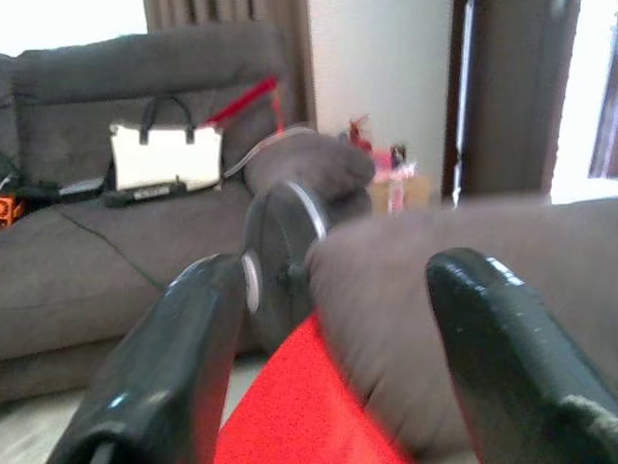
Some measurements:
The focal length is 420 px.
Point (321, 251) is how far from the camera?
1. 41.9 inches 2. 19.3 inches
2
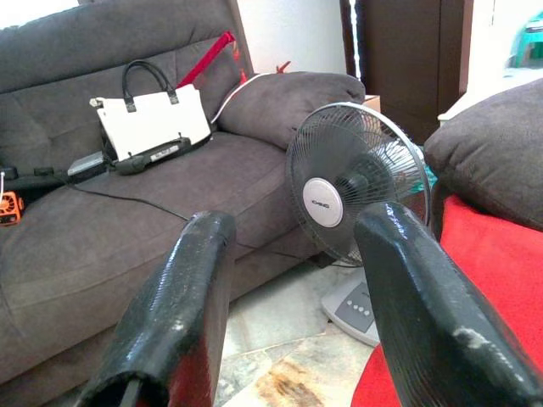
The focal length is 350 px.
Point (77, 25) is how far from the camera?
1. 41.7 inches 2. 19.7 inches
1
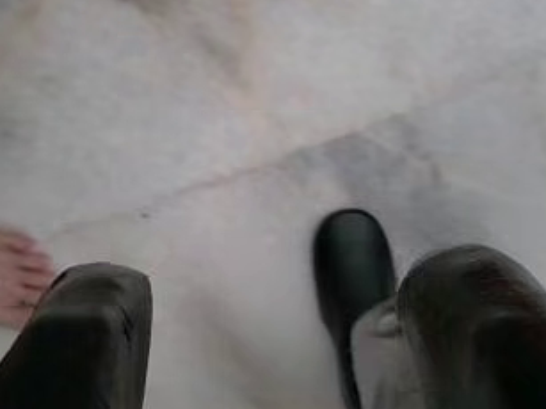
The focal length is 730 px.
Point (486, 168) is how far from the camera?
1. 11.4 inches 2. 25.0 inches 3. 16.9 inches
2
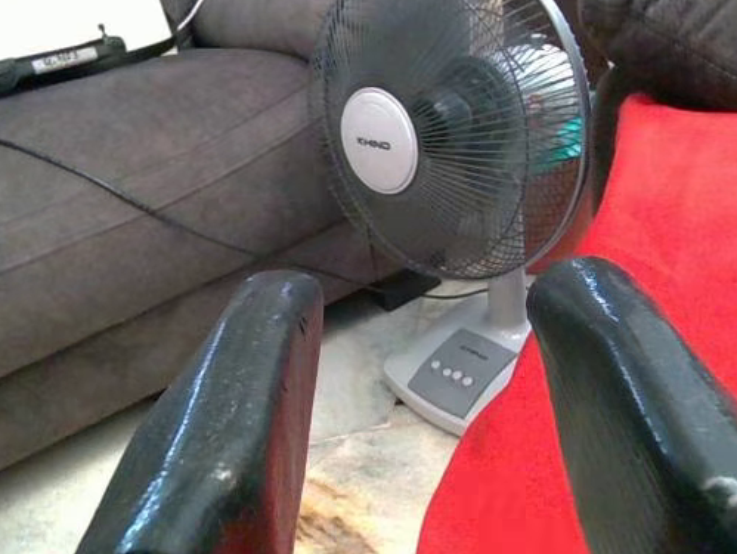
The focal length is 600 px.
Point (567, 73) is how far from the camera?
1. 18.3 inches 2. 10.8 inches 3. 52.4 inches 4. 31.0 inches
1
